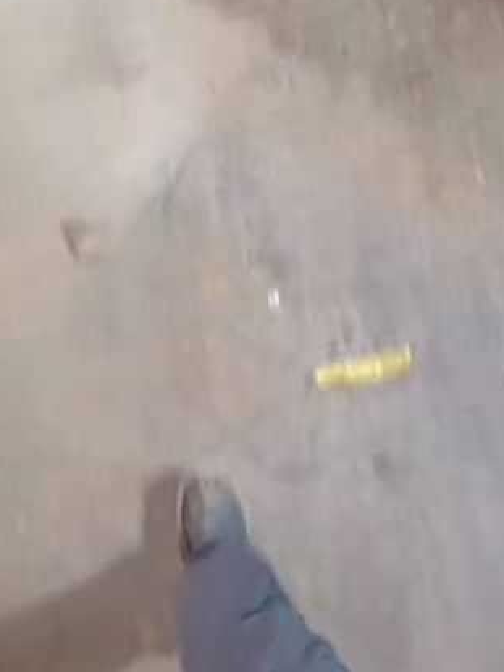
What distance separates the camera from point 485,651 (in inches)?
60.26

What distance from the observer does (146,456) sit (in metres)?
1.522

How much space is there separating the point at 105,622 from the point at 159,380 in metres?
0.393

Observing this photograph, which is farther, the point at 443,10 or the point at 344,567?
the point at 443,10

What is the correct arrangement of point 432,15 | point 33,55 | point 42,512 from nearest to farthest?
point 42,512 < point 33,55 < point 432,15

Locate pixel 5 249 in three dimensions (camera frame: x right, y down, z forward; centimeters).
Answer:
(-43.3, -15.1, 156.7)

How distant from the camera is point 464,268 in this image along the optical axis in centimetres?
169.4

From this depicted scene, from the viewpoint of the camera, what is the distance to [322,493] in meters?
1.557

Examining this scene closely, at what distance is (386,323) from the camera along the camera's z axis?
1.635 meters

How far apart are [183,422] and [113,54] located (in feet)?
2.408

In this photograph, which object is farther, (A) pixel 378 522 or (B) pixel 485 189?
(B) pixel 485 189

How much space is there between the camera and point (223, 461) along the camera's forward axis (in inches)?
60.76

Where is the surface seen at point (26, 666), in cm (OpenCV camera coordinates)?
(-35.0, 50.9, 144.0)

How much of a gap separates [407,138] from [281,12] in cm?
37.6

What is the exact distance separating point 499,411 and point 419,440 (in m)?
0.160

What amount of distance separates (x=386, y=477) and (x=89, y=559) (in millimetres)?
510

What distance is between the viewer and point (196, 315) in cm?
161.7

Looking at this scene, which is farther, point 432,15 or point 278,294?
point 432,15

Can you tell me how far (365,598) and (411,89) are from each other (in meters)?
0.963

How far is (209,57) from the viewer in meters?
1.773

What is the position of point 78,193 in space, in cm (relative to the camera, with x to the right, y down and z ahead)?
(-31.6, -26.0, 162.2)

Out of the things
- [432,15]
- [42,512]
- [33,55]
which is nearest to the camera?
[42,512]

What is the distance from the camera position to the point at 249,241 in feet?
5.481
